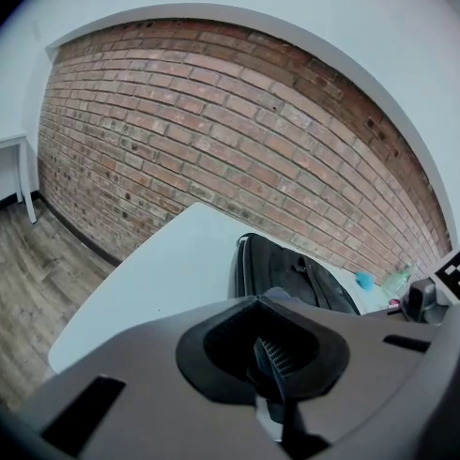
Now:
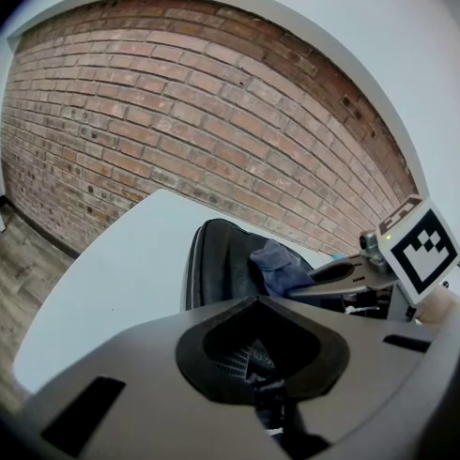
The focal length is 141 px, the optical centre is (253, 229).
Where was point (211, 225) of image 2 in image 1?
[254, 240]
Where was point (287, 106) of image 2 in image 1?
[316, 130]
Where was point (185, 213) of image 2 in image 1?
[222, 228]
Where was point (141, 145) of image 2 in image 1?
[180, 161]
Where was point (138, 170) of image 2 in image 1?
[176, 183]
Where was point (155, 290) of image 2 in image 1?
[198, 294]
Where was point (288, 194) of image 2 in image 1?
[315, 212]
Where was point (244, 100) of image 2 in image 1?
[277, 125]
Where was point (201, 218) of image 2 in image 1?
[237, 232]
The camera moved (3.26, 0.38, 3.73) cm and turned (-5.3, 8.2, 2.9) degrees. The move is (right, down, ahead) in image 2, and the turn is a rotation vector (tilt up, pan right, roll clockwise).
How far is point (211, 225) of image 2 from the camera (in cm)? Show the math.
In image 1: (254, 240)
Lens distortion: small
With the camera's turn undone = (254, 240) rotated by (5.3, -8.2, -2.9) degrees = (234, 227)
Shift in x = 234 - 211 = 23 px
Pixels from centre = 234 - 253 = -19 px
Depth = (focal length · move right - pixels from centre · move ahead) / shift = (141 · 3.26 - (-19) · 3.73) / 23 = (459.66 - (-70.87)) / 23 = 530.53 / 23 = 23.1 cm
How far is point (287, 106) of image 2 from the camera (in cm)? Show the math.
In image 1: (316, 130)
Lens distortion: too large to triangulate
Depth ≈ 37.9 cm
